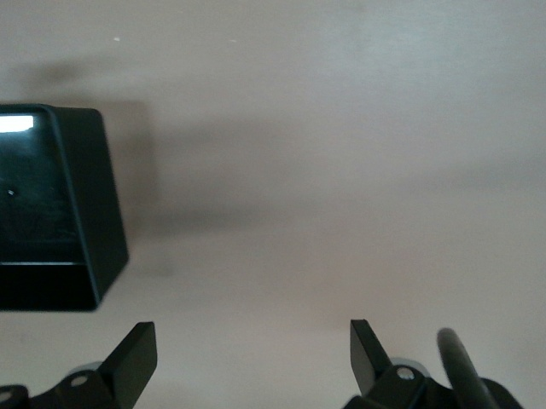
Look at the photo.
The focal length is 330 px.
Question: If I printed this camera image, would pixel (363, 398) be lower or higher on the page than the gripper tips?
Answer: Lower.

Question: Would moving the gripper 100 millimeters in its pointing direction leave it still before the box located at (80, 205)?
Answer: Yep.

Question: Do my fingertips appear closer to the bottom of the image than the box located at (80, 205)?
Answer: Yep.

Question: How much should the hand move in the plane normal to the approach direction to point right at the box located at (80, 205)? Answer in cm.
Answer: 19.8 centimeters to the left, 3.7 centimeters up.

